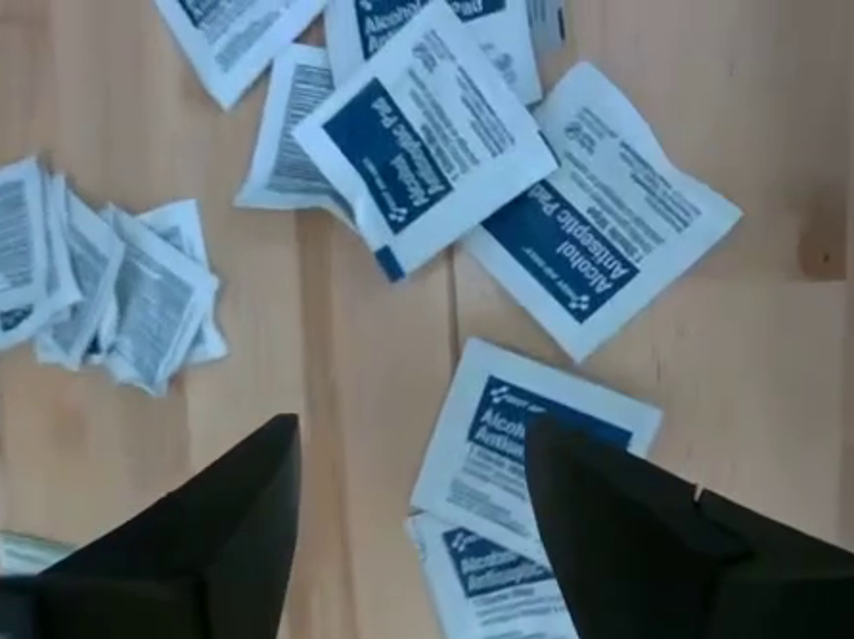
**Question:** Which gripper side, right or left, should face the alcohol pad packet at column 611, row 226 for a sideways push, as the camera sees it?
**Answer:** right

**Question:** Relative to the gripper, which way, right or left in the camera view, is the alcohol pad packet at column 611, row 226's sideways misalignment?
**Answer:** right

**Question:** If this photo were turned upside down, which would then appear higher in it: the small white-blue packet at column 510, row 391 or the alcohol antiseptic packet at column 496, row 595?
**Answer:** the alcohol antiseptic packet

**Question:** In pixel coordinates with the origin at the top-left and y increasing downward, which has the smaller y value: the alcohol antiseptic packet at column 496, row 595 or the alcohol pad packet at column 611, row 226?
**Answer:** the alcohol pad packet

